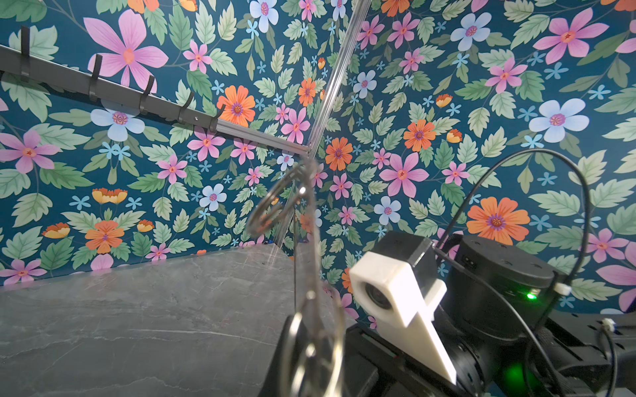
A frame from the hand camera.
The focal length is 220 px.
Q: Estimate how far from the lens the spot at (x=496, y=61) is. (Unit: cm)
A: 55 cm
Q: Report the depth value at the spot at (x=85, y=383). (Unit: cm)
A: 35 cm
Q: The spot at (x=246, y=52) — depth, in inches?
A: 23 in
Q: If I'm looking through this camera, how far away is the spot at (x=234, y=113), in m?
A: 0.63 m
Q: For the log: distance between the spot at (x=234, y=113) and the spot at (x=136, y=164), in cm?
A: 27 cm
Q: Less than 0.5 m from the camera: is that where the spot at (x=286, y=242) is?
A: no
